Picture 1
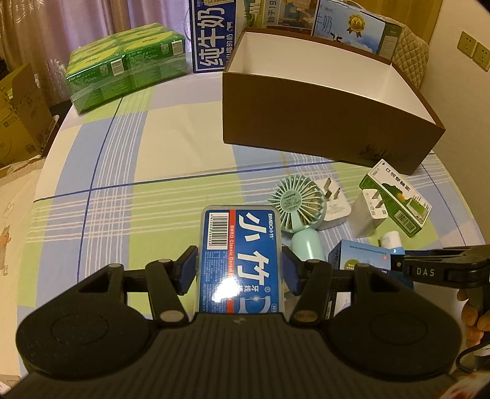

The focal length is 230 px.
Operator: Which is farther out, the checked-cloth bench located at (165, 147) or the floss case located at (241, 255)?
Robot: the checked-cloth bench
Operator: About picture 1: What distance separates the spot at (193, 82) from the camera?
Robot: about 0.445 metres
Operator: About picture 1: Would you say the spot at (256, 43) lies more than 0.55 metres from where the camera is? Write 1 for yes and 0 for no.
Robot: 0
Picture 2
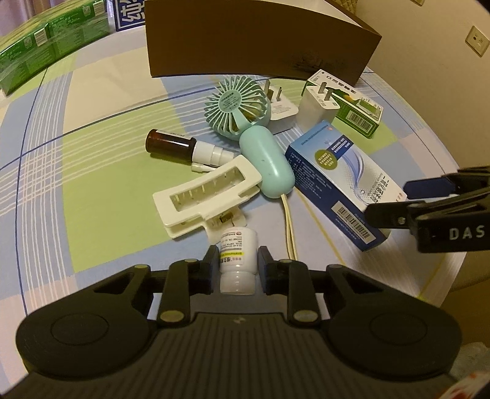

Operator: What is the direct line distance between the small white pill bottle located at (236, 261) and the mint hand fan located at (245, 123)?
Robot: about 0.122 metres
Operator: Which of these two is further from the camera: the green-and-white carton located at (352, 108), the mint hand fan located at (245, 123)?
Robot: the green-and-white carton
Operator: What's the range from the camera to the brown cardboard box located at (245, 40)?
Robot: about 0.249 metres
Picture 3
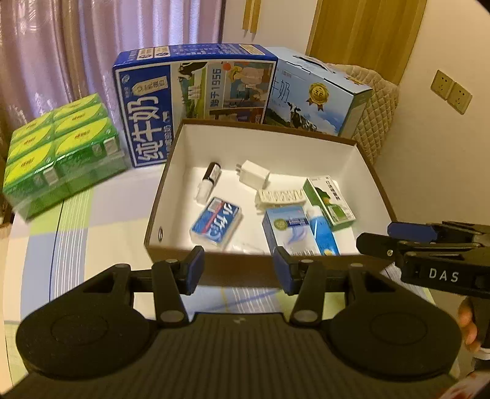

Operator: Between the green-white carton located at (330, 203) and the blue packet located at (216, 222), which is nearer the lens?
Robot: the blue packet
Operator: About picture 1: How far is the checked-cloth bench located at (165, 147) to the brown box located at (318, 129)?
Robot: about 0.225 metres
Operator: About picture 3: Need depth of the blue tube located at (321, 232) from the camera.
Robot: about 0.373 metres
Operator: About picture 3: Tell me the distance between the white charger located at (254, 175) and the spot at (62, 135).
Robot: about 0.397 metres
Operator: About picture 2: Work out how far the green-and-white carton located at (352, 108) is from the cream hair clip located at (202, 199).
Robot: about 0.229 metres
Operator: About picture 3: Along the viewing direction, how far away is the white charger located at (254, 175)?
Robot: about 0.418 metres
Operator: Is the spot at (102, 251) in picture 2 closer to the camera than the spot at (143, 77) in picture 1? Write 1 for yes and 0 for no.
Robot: 1
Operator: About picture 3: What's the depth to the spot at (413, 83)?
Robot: about 0.628 metres
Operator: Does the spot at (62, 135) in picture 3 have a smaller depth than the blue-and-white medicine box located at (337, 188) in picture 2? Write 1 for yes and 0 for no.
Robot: 0
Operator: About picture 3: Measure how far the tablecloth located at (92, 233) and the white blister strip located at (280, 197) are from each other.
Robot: about 0.336 metres
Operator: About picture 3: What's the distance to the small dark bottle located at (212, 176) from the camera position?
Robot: about 0.421 metres
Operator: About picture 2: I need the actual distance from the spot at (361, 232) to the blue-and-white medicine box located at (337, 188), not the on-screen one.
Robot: about 0.048 metres
